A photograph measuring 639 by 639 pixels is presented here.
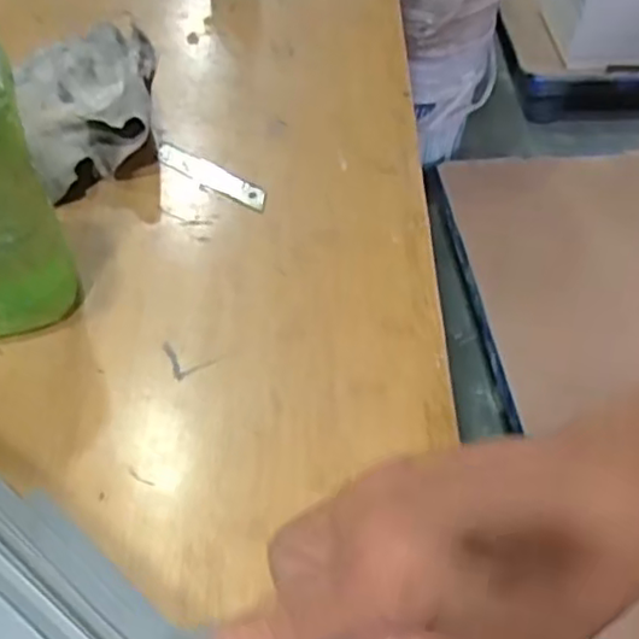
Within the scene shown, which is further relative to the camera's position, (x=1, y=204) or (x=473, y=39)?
(x=473, y=39)

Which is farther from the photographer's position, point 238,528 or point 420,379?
point 420,379

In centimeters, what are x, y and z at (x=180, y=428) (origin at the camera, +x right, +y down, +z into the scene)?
(-7.5, 5.9, 40.2)

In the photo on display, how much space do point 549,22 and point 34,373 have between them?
1733 millimetres

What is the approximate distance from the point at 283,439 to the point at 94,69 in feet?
1.181

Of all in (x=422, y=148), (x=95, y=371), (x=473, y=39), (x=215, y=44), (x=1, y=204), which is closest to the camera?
(x=1, y=204)

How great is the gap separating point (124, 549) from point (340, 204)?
27.1 cm

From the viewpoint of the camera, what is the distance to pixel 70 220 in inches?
19.92

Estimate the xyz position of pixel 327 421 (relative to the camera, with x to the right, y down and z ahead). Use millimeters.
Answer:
(4, 55, 408)

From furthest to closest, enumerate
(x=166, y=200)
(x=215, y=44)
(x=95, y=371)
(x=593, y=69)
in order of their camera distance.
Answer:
(x=593, y=69) > (x=215, y=44) > (x=166, y=200) > (x=95, y=371)

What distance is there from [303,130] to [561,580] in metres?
0.434

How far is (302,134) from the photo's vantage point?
562mm

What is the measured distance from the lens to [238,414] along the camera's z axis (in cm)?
40.9

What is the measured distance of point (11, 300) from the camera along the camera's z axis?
415 mm

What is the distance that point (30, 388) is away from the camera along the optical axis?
0.419 m

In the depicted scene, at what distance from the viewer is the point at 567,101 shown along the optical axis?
1.793 m

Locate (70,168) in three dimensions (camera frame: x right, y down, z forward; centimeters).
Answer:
(-17.0, -10.3, 51.2)

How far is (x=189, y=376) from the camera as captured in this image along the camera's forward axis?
427 millimetres

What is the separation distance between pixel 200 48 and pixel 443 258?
36.10 inches

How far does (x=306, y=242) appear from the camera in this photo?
498 millimetres

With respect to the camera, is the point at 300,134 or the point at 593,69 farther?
the point at 593,69

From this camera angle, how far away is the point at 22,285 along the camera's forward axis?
0.411 meters

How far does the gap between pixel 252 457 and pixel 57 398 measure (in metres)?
0.117
